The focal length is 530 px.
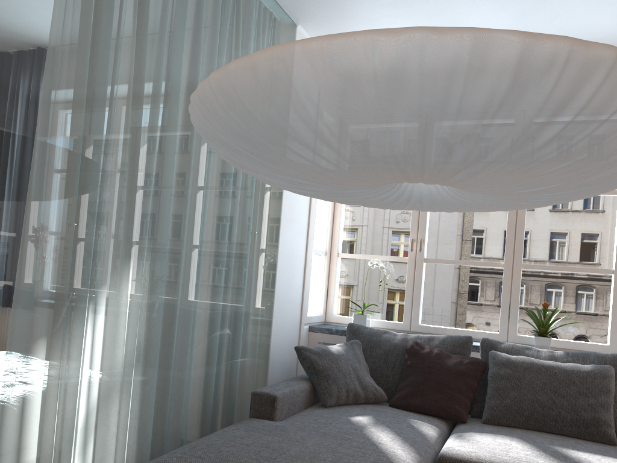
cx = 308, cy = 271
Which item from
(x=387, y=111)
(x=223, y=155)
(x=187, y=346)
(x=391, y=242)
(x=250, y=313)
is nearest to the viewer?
(x=387, y=111)

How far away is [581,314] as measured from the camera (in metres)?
51.8

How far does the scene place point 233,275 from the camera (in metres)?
2.93

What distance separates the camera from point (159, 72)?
226 cm

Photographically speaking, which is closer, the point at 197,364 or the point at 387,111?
the point at 387,111

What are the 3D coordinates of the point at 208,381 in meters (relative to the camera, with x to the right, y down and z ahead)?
(-0.52, 0.57, 2.78)

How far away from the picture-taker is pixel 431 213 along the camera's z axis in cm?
6030

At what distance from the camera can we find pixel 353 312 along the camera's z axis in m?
63.7

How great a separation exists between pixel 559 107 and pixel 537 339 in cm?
273

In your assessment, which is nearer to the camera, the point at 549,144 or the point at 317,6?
the point at 549,144

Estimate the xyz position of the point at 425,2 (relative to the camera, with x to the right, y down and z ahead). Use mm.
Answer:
(668, -1540, 3053)

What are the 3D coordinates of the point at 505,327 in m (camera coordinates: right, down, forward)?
(1.39, 0.39, 3.77)

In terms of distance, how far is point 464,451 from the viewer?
2.47m

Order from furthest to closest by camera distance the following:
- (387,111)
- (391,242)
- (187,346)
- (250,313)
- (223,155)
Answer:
(391,242) > (250,313) > (187,346) > (223,155) > (387,111)

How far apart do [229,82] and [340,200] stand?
772 mm

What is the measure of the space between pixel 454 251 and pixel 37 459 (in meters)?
59.5

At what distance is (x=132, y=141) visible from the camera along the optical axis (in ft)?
7.01

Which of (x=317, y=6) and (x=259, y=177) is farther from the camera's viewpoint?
(x=317, y=6)

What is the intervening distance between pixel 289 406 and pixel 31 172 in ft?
5.66

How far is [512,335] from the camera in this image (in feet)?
12.3

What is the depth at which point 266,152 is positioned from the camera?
1.45 metres

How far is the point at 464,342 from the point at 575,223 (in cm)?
5604

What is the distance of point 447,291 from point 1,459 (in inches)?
2337
